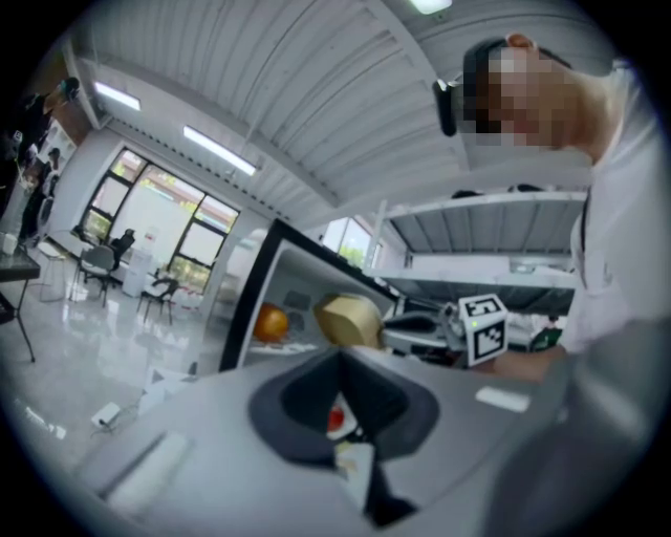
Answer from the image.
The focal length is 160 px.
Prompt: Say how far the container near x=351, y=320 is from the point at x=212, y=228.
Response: about 3.99 metres

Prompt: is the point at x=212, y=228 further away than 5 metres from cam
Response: no

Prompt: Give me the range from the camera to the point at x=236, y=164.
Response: about 1.76 metres

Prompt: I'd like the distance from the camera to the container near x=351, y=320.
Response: about 0.23 metres

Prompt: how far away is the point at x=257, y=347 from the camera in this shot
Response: about 0.20 metres

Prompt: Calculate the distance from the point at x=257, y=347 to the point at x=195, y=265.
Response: about 3.86 metres

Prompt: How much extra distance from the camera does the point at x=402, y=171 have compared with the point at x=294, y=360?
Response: about 1.64 metres

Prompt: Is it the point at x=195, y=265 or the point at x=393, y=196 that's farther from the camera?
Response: the point at x=195, y=265

